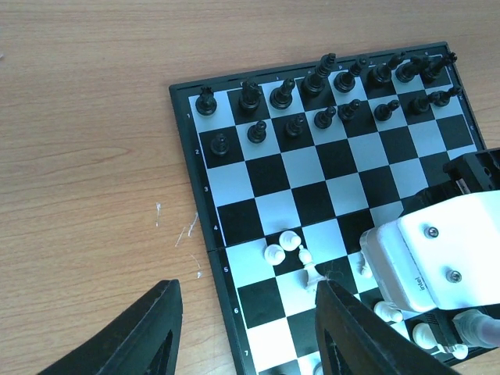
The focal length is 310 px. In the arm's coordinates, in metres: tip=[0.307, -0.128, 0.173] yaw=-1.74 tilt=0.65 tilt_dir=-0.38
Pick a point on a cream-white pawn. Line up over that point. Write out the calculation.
Cream-white pawn: at (291, 240)
Spot straight below the gripper: (219, 270)
Gap right in the picture ≈ 0.056 m
Gap up in the picture ≈ 0.025 m
Picture right, in the arm's axes = (cos(yaw), sin(yaw)) = (cos(-1.74), sin(-1.74)) = (-0.168, -0.986)
Picture up, in the arm's axes = (-sin(yaw), cos(yaw)) = (0.986, -0.168)
Move = gap right × picture right + gap up × picture up = 0.056 × (-0.168, -0.986) + 0.025 × (0.986, -0.168) = (0.015, -0.059) m
New position = tip + move = (0.307, -0.128) + (0.015, -0.059) = (0.322, -0.187) m
Length of the move = √(0.015² + (-0.059)²) = 0.061 m
Lined up to begin with (within 0.02 m)? 0.061 ≥ 0.02, so no
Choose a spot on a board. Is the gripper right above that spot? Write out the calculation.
Board: at (330, 183)
Spot straight below the gripper: (219, 270)
Gap right in the picture ≈ 0.093 m
Gap up in the picture ≈ 0.072 m
Picture right, in the arm's axes = (cos(yaw), sin(yaw)) = (cos(-1.74), sin(-1.74)) = (-0.168, -0.986)
Picture up, in the arm's axes = (-sin(yaw), cos(yaw)) = (0.986, -0.168)
Move = gap right × picture right + gap up × picture up = 0.093 × (-0.168, -0.986) + 0.072 × (0.986, -0.168) = (0.055, -0.104) m
New position = tip + move = (0.307, -0.128) + (0.055, -0.104) = (0.362, -0.232) m
Length of the move = √(0.055² + (-0.104)²) = 0.118 m
Lined up (within 0.02 m)? 0.118 ≥ 0.02, so no
